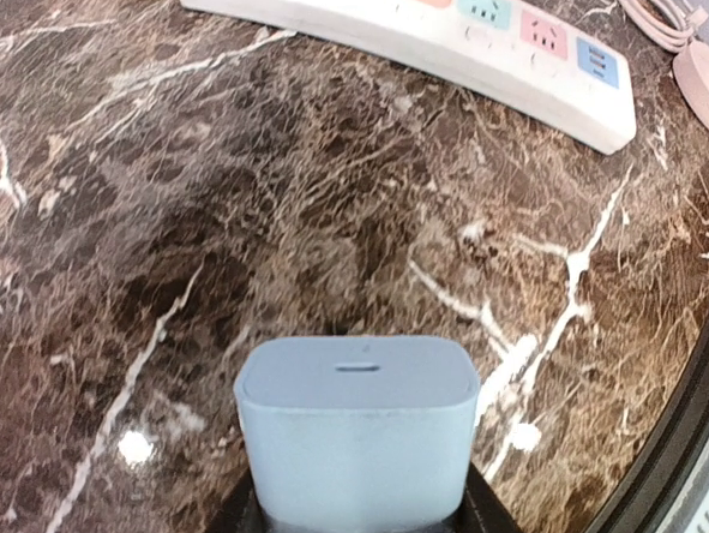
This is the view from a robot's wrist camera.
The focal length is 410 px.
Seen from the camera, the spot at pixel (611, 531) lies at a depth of 17.2 centimeters.
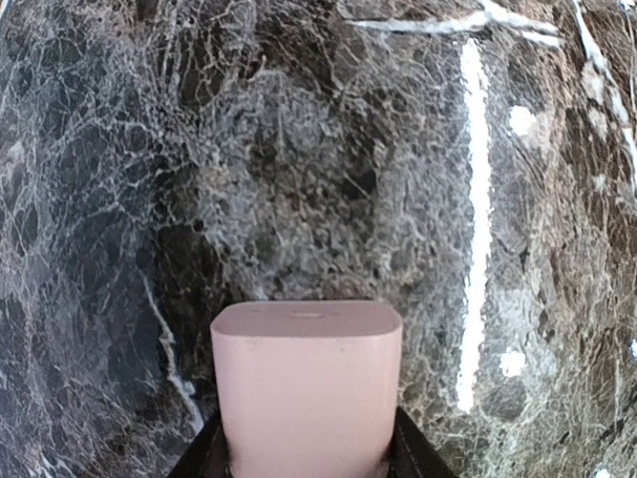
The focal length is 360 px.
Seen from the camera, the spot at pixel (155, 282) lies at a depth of 9.8 centimeters.
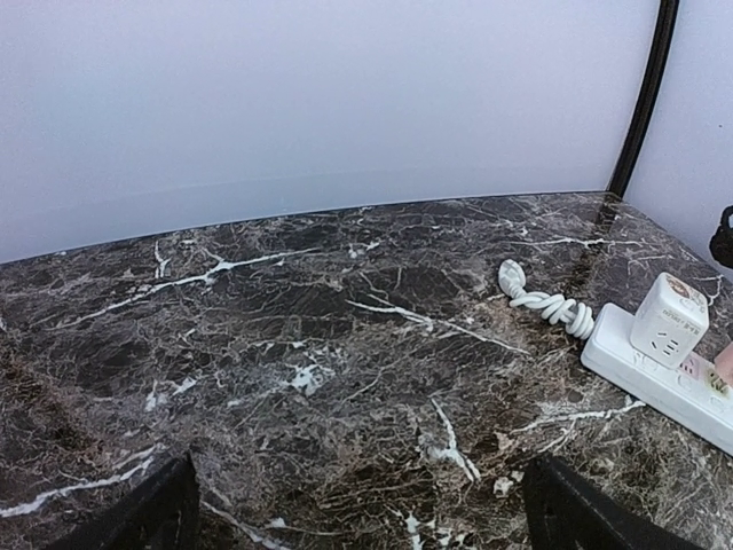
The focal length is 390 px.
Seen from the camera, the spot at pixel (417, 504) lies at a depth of 21.1 centimeters.
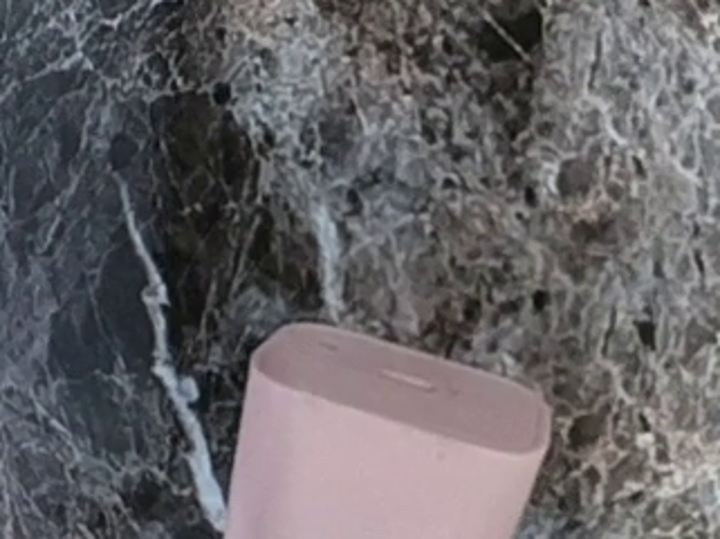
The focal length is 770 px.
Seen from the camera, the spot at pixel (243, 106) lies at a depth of 11.9 centimeters.
